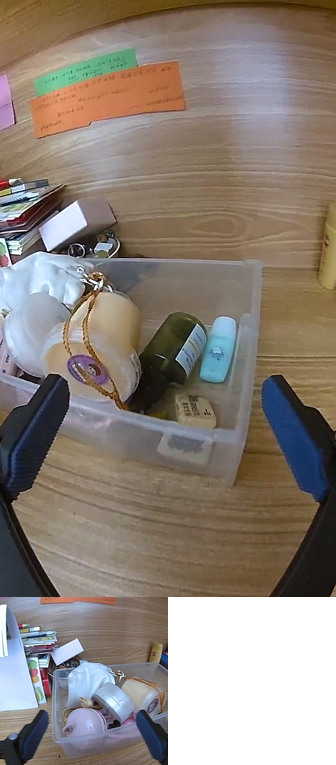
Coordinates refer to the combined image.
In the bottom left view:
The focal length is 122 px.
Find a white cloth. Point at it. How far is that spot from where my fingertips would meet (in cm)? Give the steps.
Where the fingertips would meet: at (92, 710), depth ~ 13.1 cm
White cloth: at (86, 677), depth ~ 18.9 cm
Forward = object depth - fingertip depth = 18.9 - 13.1 = 5.8 cm
Right of the fingertips ~ -0.9 cm
Down from the fingertips ~ -3.6 cm
Distance = sqrt(forward**2 + right**2 + down**2) = sqrt(5.8**2 + (-0.9)**2 + (-3.6)**2) = 6.9 cm
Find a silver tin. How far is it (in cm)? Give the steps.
Position in the image: (113, 702)
Edge pixels: (105, 710), (124, 692)
Apparent size = sqrt((124 - 105)**2 + (710 - 692)**2) = 26 px
Physical size ~ 3.7 cm
Distance from the camera = focal length * physical size / apparent size = 122 * 3.7 / 26 = 17.4 cm
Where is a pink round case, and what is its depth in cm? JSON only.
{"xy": [84, 725], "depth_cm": 15.0}
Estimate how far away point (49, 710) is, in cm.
24.6
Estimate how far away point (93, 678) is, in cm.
19.5
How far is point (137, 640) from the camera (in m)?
0.393
